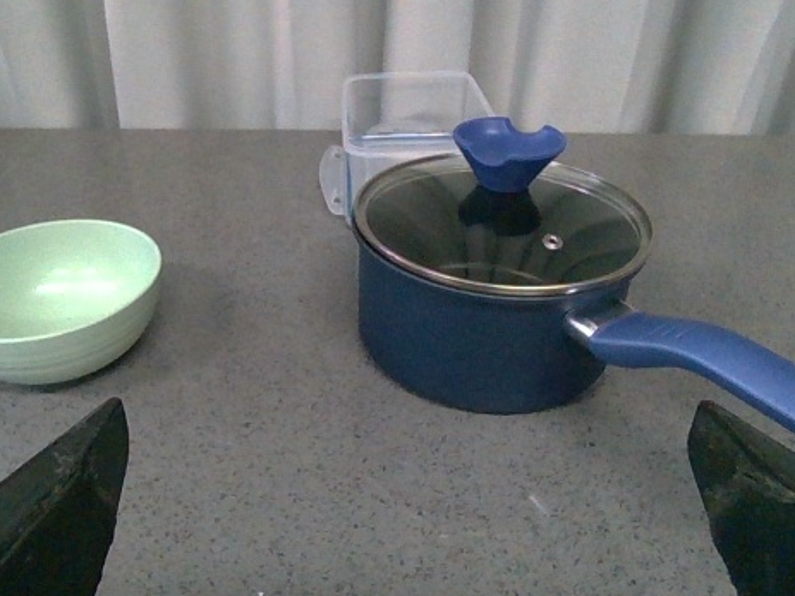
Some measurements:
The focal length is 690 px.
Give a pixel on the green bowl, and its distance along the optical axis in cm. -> (x=43, y=298), 46 cm
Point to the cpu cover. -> I can't tell, because I don't see any cpu cover.
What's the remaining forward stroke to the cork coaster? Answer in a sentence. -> I can't find the cork coaster in this picture.
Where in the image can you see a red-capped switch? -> I'd need a view that shows the red-capped switch, and this one doesn't.
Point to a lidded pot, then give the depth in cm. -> (x=476, y=334), 35 cm
